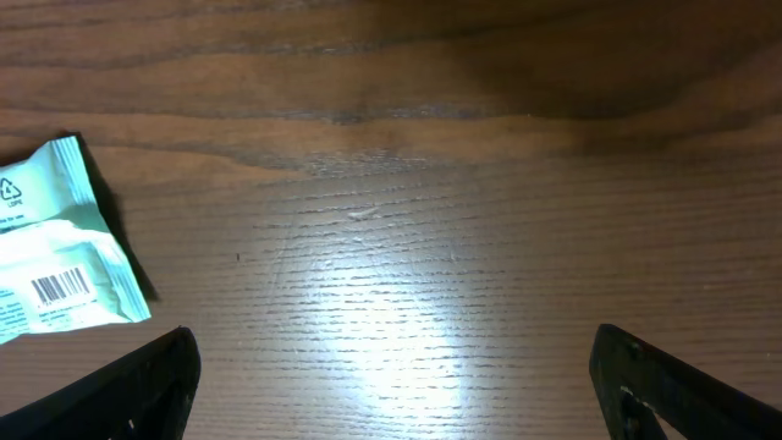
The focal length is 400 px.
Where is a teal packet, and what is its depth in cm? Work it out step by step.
Pixel: (69, 285)
Endpoints: (46, 143), (75, 329)
Size in pixels = sqrt((75 - 46)**2 + (329 - 143)**2) = 188 px
Actual size ~ 8.4 cm
Distance from the camera = focal length * actual size / size in pixels = 400 * 8.4 / 188 = 17.9 cm
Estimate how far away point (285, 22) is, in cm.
14.9
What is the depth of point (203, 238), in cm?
17.8
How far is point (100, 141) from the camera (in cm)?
17.1
